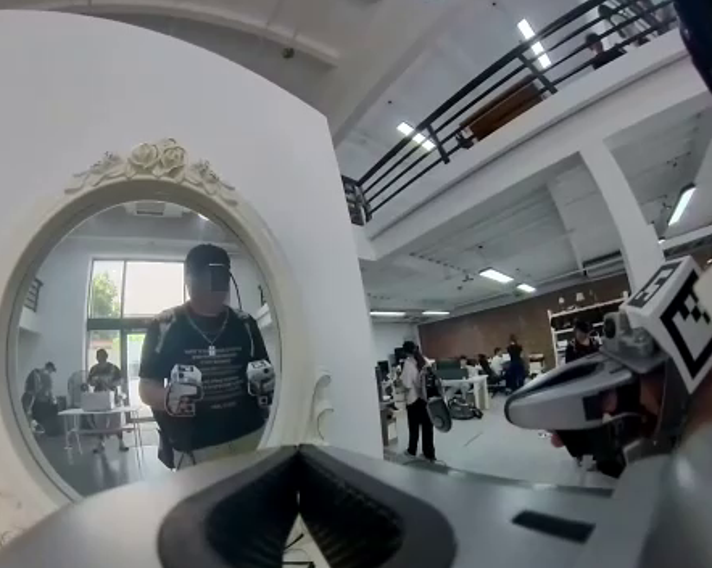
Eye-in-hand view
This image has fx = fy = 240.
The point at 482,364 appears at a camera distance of 5.81 m.
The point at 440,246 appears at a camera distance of 3.54 m.
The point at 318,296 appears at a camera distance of 0.50 m.
